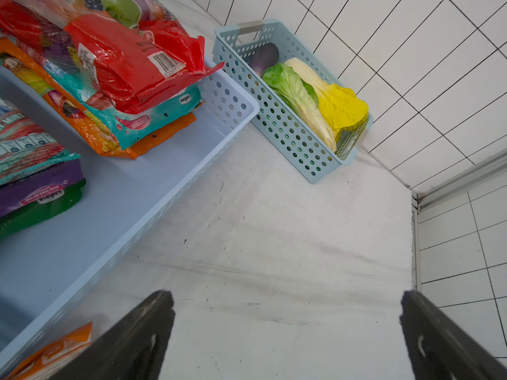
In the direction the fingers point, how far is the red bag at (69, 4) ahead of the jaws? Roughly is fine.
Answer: 0.17 metres
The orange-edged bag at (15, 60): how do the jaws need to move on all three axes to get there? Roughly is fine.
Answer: left 0.29 metres / up 0.07 metres / forward 0.21 metres
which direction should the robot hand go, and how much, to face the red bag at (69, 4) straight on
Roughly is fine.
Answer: left 0.19 metres / up 0.11 metres
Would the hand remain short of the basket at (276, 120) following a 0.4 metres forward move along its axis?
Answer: no
